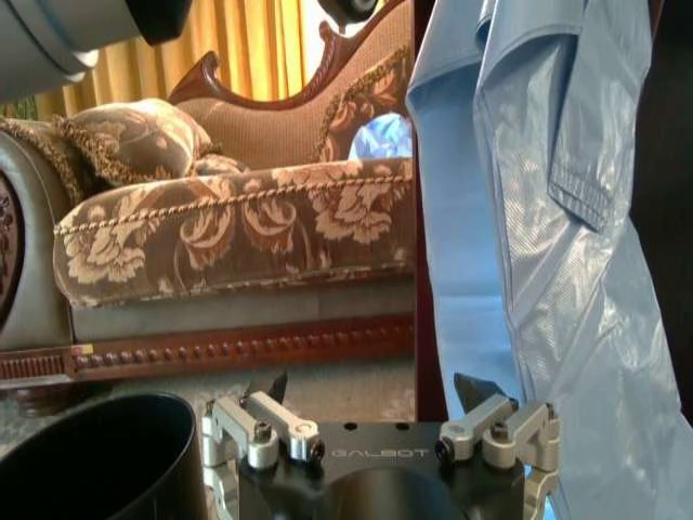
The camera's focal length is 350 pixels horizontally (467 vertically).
**Could you estimate how far the point at [155, 69] is from the camera? Use a full sentence.**
The image puts the point at [155, 69] at a depth of 2.29 m.

**Please tell me the depth of the trash bin at [97, 460] as seen from the camera. Use a full sentence.**
The scene depth at the trash bin at [97, 460] is 0.49 m.

**Depth reading at the point at [232, 145]? Use a full sentence.**
Along the camera's viewing axis, the point at [232, 145] is 1.65 m out.

**From the camera, how far is the point at [354, 366]? Use a full sentence.**
In camera coordinates, the point at [354, 366] has a depth of 1.06 m.

**Depth estimate for the point at [184, 416], please. Use a full sentence.**
The point at [184, 416] has a depth from the camera of 0.49 m.

**Judging from the image, how far is the trash bin at [97, 460] from the point at [155, 69]? Use a full sentence.**
The 3D distance between the trash bin at [97, 460] and the point at [155, 69] comes to 2.34 m.

**What is the depth value of the point at [309, 133]? Use a full sentence.**
The range from the camera to the point at [309, 133] is 1.68 m.

